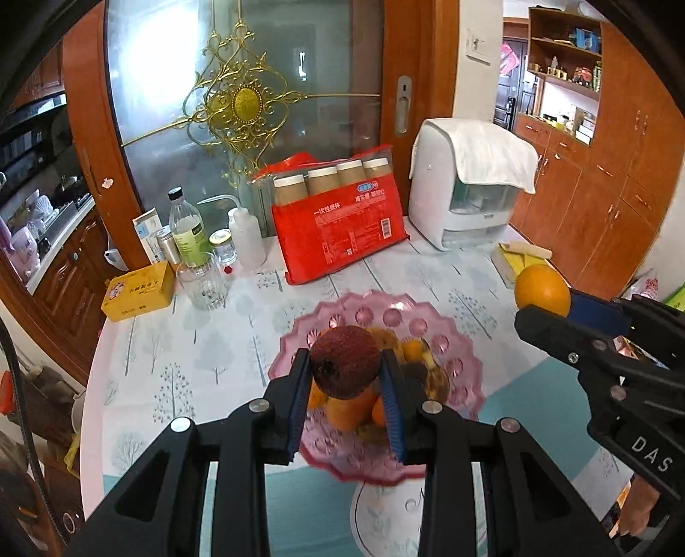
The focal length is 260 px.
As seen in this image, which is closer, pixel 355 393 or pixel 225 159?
pixel 355 393

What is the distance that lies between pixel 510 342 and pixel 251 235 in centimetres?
54.6

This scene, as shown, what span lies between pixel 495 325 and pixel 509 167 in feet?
1.086

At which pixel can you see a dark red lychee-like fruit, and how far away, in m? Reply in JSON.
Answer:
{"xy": [345, 366], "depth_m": 0.103}

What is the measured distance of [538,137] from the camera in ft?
4.325

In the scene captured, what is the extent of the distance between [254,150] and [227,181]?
0.103 m

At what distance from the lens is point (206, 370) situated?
0.379 meters

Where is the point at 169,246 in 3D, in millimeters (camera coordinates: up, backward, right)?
(97, -484, -377)

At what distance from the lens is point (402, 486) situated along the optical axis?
0.864 ft

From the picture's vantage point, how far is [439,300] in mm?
483

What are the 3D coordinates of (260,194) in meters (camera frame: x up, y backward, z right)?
(0.231, -0.586, -0.195)

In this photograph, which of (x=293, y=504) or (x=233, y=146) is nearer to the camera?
(x=293, y=504)

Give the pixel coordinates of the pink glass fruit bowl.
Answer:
(458, 343)

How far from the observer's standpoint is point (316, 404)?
29.9 cm

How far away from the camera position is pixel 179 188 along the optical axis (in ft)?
1.379

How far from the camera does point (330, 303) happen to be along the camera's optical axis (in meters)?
0.391

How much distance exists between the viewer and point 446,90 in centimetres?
45.8

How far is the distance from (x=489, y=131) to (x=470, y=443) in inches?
23.10

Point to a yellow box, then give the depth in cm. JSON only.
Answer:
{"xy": [139, 291], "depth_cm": 43.6}

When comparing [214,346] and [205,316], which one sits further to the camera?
[205,316]

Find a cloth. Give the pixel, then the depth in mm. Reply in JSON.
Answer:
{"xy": [479, 154], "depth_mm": 406}
